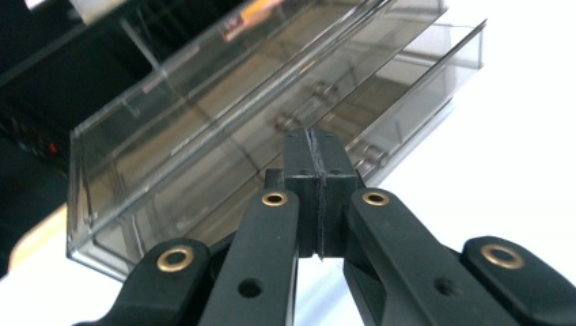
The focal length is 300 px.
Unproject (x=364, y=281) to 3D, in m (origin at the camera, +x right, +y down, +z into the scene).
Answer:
(0.020, 0.031, 0.075)

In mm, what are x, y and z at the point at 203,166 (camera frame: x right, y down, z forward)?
(-37, 2, 132)

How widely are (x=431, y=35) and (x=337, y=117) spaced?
81 mm

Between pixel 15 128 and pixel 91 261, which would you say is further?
pixel 15 128

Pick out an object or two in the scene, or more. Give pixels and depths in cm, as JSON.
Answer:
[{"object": "box", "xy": [204, 148], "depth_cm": 12.9}]

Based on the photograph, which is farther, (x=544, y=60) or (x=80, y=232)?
(x=544, y=60)

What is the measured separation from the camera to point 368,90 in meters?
0.17

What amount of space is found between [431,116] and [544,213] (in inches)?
3.66

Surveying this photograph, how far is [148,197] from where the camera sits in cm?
12.5

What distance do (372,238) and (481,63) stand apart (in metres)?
0.24

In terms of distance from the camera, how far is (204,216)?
143 mm

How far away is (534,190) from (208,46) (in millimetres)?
245

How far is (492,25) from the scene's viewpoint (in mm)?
261

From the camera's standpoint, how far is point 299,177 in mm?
82

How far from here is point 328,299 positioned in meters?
0.16

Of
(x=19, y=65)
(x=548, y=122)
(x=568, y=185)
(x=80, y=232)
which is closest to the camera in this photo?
(x=80, y=232)

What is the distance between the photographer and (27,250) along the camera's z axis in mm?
324

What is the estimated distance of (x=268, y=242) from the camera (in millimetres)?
61
